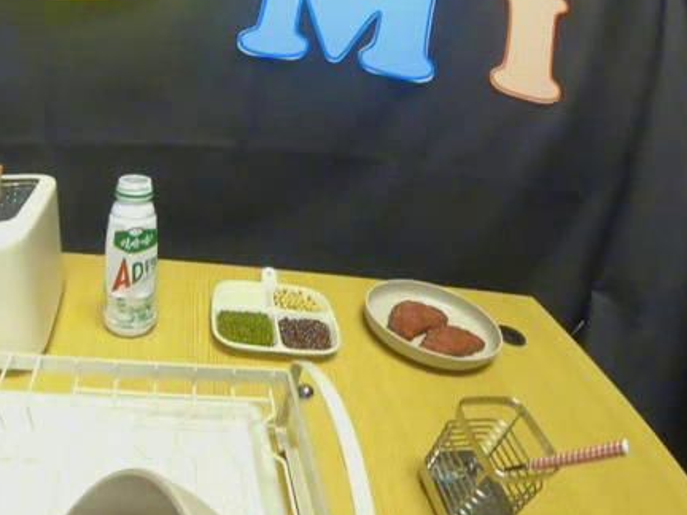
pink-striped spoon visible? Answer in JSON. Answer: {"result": true}
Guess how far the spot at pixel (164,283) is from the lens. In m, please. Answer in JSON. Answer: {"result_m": 0.671}
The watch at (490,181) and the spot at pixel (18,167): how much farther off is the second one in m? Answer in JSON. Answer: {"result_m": null}
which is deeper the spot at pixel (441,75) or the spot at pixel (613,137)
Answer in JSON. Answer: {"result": "spot at pixel (613,137)"}
